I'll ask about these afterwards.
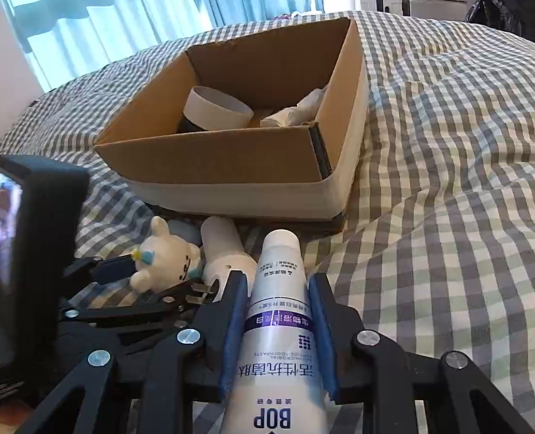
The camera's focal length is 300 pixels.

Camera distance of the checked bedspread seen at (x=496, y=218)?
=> 6 inches
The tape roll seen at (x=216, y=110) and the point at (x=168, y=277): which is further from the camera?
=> the tape roll seen at (x=216, y=110)
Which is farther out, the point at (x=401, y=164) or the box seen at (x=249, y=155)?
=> the point at (x=401, y=164)
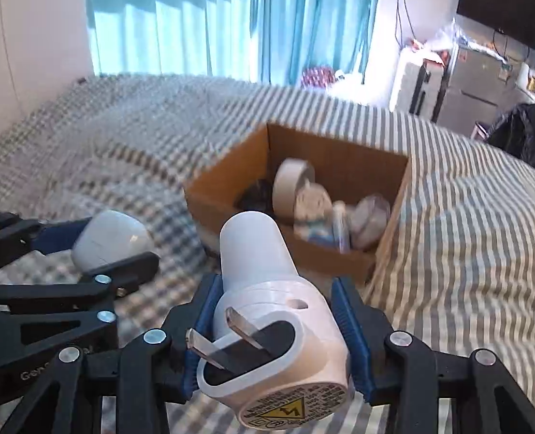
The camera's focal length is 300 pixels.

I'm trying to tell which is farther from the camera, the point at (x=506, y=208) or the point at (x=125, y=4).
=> the point at (x=125, y=4)
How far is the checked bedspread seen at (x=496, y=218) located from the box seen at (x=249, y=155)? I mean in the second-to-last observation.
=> 7 inches
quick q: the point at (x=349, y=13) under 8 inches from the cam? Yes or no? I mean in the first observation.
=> no
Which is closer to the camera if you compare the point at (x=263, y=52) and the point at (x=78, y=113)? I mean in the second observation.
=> the point at (x=78, y=113)
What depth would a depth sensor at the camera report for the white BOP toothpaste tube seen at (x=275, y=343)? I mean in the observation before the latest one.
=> 3 inches
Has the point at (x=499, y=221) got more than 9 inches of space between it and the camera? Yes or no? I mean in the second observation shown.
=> yes
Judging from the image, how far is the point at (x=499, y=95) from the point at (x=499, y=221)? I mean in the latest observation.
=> 67 inches
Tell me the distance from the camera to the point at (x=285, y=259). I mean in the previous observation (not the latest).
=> 5 inches
